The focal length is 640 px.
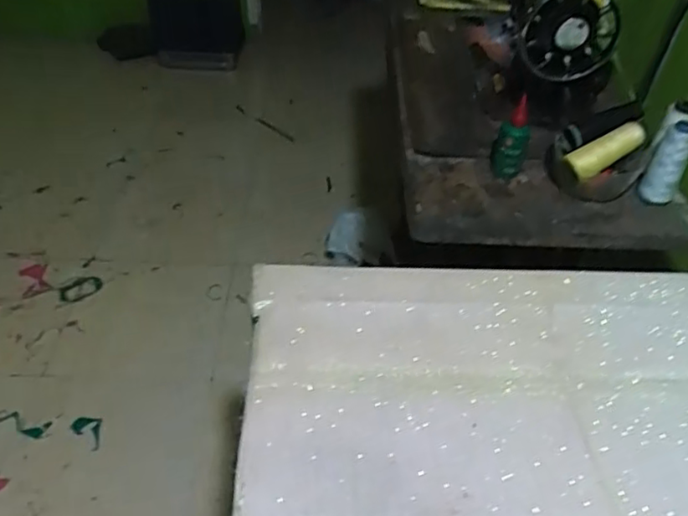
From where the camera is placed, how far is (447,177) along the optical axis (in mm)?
877

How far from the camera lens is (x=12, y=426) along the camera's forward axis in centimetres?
141.3

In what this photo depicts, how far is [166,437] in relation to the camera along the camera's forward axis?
4.626 feet

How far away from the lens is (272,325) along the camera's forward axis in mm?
688

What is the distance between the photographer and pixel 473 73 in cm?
103.6

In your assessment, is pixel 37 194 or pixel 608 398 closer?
pixel 608 398

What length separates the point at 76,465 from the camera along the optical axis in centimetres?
136.1

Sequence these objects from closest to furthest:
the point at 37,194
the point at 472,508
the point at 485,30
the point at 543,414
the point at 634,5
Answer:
the point at 472,508, the point at 543,414, the point at 634,5, the point at 485,30, the point at 37,194

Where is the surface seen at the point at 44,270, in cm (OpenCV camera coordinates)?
(-81.0, 3.3, 174.1)

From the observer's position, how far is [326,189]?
2.102 meters

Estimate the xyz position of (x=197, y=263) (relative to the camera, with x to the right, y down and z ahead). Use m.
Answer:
(-0.404, 0.015, 1.780)

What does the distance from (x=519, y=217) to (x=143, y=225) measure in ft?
4.354

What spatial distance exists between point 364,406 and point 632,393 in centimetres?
26.5

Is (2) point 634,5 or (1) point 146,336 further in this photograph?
(1) point 146,336

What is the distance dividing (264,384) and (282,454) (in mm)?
77

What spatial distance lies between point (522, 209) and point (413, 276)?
0.690 ft

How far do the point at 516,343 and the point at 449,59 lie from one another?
56.6cm

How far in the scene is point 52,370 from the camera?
5.009 feet

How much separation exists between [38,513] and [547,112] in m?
1.222

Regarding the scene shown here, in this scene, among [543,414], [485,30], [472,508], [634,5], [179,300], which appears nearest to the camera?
[472,508]

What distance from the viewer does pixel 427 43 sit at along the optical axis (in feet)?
3.555

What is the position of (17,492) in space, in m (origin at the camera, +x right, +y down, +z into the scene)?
(-0.669, 0.480, 1.316)

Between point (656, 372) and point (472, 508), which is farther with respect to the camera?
point (656, 372)
